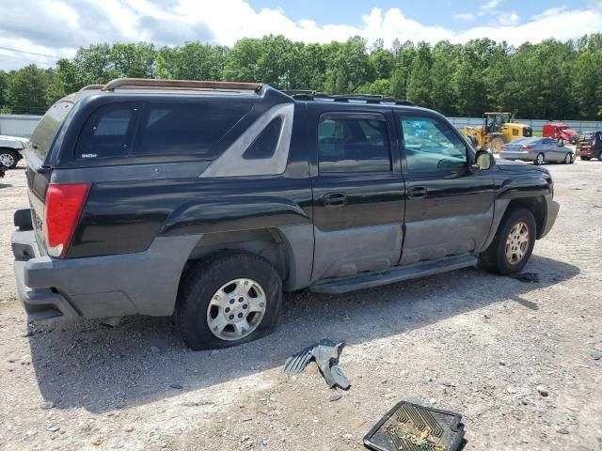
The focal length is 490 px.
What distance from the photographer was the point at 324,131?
4172 mm

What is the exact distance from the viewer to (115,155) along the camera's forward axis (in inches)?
130

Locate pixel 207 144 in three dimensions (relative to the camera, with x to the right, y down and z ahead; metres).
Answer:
(-0.69, -0.60, 3.61)

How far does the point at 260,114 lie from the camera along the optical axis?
3.86 meters

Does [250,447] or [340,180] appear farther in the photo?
[340,180]

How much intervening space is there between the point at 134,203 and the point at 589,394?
338 cm

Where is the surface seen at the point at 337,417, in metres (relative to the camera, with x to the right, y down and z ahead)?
(0.23, 1.20, 3.07)

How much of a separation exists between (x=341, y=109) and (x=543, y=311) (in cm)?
282

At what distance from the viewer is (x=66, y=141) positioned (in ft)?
10.4

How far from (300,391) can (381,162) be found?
2.18 metres

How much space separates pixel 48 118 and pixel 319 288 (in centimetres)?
262

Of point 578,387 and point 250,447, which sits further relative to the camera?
point 578,387

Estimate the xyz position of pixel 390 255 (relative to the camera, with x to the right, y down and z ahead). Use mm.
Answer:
(846, 279, 4625)

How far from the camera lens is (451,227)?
501cm

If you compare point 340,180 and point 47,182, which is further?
point 340,180

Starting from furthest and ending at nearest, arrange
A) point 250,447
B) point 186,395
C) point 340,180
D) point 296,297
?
point 296,297, point 340,180, point 186,395, point 250,447

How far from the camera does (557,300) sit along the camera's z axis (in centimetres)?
518

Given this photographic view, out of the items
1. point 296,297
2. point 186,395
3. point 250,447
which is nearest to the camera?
point 250,447

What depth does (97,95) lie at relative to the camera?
10.8ft

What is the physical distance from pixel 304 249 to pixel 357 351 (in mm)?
925

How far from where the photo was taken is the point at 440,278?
574 centimetres

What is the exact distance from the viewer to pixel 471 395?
3.35m

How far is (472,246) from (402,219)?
1.22 meters
